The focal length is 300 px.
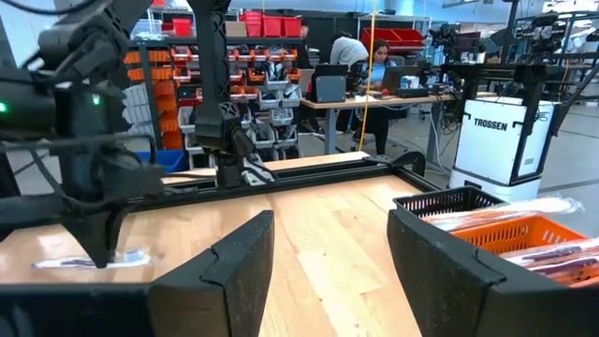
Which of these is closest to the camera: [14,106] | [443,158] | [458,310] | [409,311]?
[458,310]

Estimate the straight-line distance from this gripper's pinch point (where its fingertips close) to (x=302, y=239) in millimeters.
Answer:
363

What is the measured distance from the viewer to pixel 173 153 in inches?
88.74

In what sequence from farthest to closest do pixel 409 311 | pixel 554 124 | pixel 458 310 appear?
pixel 554 124, pixel 409 311, pixel 458 310

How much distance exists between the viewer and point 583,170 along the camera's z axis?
2.833 meters

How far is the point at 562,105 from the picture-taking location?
81.30 inches

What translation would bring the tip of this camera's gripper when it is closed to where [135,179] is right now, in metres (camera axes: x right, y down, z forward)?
(-0.188, -0.008, 0.213)

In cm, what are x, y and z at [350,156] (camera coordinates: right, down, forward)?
(13.0, -3.3, 79.1)

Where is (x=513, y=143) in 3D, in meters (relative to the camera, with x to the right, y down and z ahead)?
(1.466, -0.178, 2.065)

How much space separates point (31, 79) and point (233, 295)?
1.142 ft

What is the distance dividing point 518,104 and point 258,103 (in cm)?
177.0

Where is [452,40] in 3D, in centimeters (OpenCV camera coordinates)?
(110.6, -93.8, 218.6)

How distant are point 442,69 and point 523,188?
1.094m

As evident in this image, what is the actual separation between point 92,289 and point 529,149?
263.6 centimetres

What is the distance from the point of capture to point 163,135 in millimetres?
2482

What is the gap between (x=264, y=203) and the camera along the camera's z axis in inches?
22.56

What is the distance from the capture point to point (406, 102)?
7.894 feet

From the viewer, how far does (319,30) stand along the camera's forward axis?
4.548 meters

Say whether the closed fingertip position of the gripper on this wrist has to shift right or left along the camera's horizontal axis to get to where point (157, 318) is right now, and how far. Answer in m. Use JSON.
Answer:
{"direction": "left", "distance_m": 0.028}

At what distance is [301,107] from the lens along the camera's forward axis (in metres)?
2.426

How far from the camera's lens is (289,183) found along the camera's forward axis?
62.6 cm

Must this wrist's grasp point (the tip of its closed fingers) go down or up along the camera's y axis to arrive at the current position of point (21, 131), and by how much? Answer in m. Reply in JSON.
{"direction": "up", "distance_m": 0.054}

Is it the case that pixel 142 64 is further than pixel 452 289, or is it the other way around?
pixel 142 64

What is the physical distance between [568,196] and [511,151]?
814 mm

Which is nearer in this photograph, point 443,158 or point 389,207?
point 389,207

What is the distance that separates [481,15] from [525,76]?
11.814 feet

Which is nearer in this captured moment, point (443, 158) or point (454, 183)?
point (454, 183)
